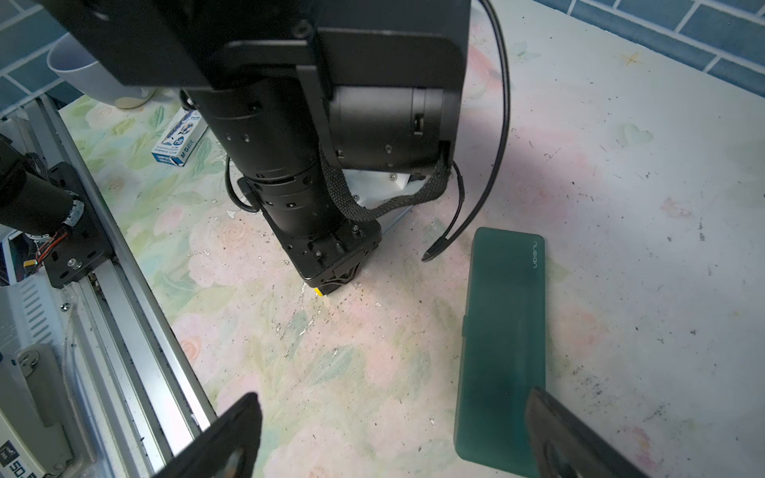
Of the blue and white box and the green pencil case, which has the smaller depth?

the green pencil case

